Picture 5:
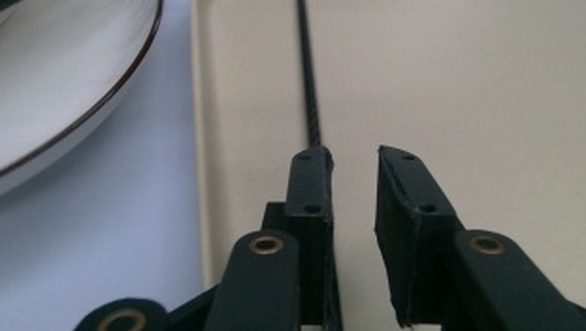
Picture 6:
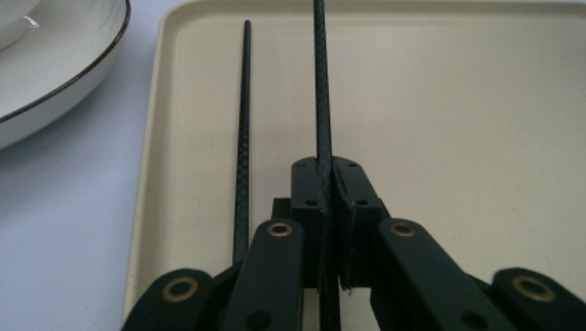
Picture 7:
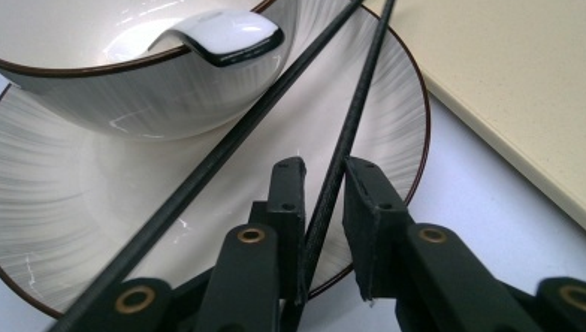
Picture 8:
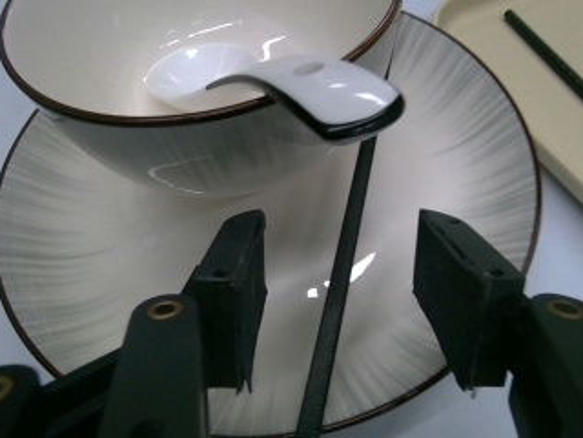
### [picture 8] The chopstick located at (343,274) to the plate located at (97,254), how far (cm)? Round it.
about 9 centimeters

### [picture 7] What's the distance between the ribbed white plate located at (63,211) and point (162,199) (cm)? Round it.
about 4 centimeters

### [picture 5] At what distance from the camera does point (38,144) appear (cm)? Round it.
about 14 centimeters

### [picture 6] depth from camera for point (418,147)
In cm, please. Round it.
about 15 centimeters

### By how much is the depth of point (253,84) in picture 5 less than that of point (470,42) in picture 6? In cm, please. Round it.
5 centimeters

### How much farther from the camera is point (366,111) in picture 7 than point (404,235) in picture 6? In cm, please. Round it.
8 centimeters

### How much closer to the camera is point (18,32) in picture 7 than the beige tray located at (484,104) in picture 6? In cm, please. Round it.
6 centimeters

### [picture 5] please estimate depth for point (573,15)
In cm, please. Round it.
about 22 centimeters

